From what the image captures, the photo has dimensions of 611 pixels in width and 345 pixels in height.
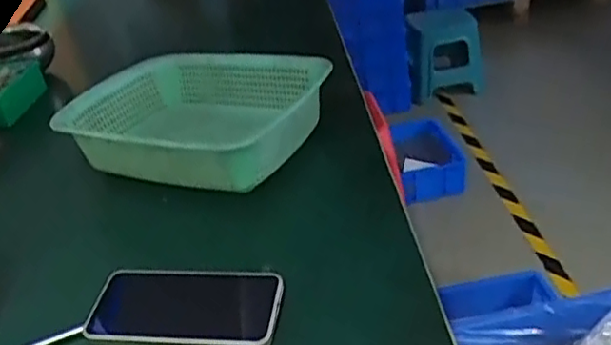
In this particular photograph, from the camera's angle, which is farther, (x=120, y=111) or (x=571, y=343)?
(x=571, y=343)

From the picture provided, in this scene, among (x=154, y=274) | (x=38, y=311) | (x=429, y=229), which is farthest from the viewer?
(x=429, y=229)

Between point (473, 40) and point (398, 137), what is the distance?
0.319 meters

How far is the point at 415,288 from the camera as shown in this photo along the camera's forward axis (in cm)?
53.2

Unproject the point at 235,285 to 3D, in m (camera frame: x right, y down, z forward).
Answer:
(-0.057, 0.092, 0.527)

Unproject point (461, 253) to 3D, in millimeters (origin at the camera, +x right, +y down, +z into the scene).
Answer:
(383, 198, 1589)

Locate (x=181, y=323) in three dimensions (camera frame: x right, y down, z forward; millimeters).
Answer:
(-101, 123, 528)

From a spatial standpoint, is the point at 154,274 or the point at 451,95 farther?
the point at 451,95

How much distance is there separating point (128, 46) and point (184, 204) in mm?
1231

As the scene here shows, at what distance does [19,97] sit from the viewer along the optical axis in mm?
880

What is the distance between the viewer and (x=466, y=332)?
1102mm

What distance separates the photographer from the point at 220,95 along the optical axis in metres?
0.784

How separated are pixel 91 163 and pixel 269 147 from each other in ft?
0.764

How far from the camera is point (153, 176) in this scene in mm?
689

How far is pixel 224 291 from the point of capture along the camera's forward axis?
525 millimetres

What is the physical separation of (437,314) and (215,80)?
41.8 cm

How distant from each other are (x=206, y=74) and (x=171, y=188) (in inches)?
6.52

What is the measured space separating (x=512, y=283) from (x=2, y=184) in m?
0.956

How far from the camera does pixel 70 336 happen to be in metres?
0.511

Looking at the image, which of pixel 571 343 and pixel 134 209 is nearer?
pixel 134 209

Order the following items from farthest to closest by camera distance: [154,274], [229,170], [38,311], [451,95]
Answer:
[451,95], [38,311], [229,170], [154,274]

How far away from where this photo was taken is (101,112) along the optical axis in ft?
2.469

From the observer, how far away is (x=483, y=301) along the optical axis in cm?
131.5
